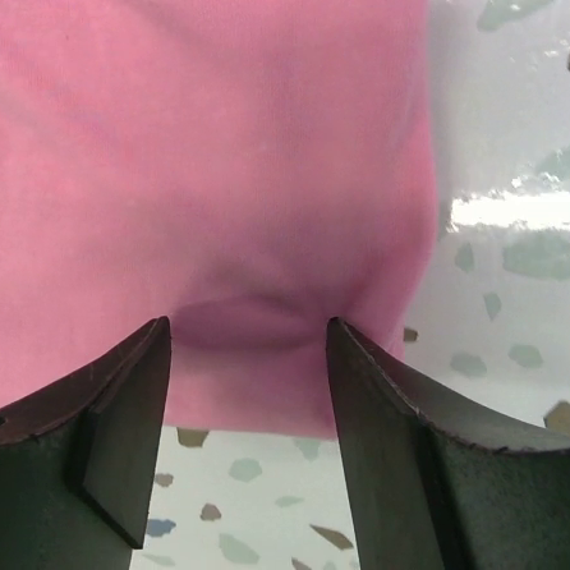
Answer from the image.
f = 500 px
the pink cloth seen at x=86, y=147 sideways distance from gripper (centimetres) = 4.7 left
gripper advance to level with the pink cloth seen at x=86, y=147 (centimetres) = 3.8
